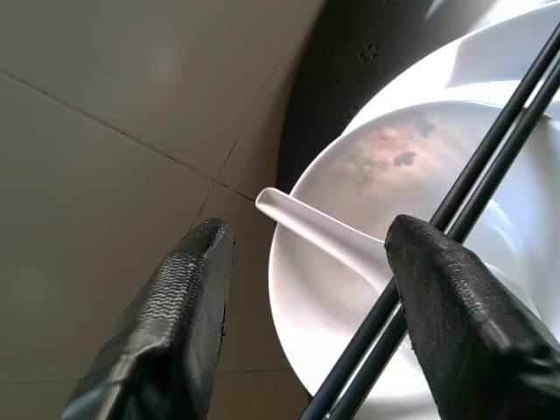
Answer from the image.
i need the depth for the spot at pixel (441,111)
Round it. From the viewpoint of this photo, the spot at pixel (441,111) is 16 centimeters away.
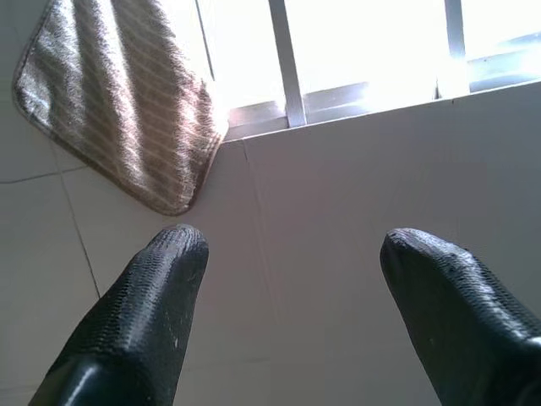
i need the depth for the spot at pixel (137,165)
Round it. From the viewpoint of this photo, the spot at pixel (137,165) is 32 centimeters away.
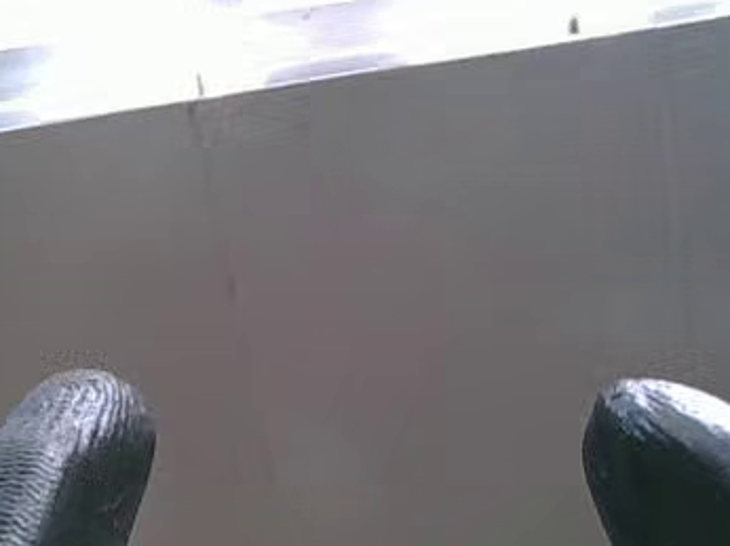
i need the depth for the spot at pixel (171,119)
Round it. From the viewpoint of this photo, the spot at pixel (171,119) is 28 centimeters away.
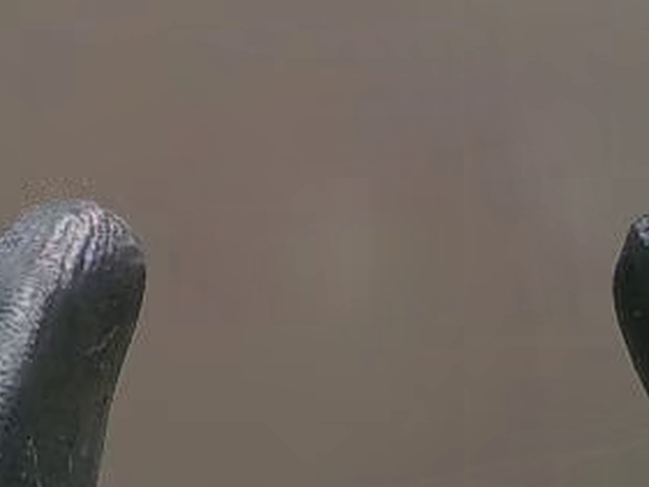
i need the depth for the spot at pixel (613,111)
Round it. From the viewpoint of this photo, the spot at pixel (613,111) is 29 centimeters away.
